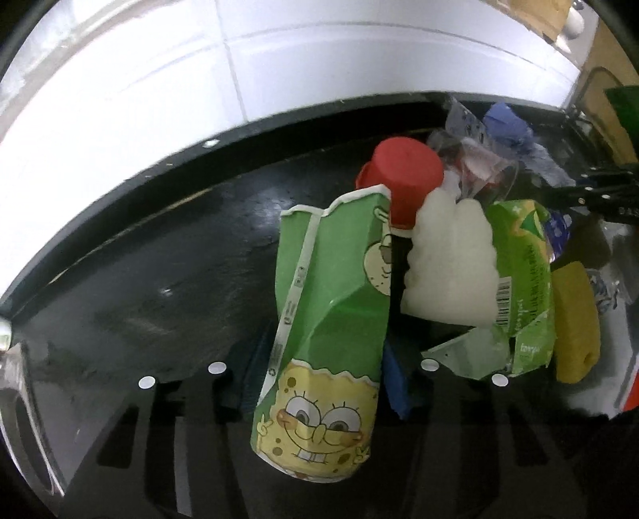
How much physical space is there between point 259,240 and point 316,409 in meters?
0.13

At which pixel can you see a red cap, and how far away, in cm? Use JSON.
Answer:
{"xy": [403, 176], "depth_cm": 14.3}

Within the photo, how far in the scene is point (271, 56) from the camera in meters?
0.12

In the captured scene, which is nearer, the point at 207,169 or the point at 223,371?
the point at 223,371

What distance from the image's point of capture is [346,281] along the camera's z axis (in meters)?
0.09

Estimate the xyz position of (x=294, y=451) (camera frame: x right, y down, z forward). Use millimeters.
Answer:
(-10, 71, 70)

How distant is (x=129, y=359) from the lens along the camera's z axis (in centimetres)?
13.8

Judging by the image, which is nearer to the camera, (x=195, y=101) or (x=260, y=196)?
(x=195, y=101)

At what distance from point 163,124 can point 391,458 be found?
0.28 metres

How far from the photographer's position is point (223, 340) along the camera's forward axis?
0.15 metres

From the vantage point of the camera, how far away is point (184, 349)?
14.4 cm

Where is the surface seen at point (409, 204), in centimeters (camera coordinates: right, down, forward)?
(5.9, -3.6, 15.2)

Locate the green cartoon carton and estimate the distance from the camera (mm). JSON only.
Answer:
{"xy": [328, 339], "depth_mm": 86}

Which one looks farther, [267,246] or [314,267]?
[267,246]

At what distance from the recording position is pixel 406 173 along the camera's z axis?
0.14 metres

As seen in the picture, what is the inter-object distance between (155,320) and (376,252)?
0.537ft

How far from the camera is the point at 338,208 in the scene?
0.10 meters

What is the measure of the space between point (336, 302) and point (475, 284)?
0.246 ft

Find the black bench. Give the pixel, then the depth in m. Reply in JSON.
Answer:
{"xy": [168, 280], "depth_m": 0.163}

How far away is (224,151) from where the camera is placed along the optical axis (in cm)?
16.9
